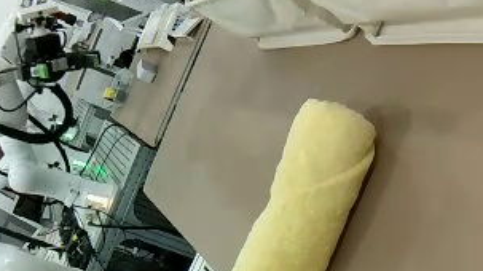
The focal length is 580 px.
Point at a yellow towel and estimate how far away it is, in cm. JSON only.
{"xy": [303, 219], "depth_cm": 48.2}
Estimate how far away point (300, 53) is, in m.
0.718
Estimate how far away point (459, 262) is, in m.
0.369
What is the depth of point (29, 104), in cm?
113.8
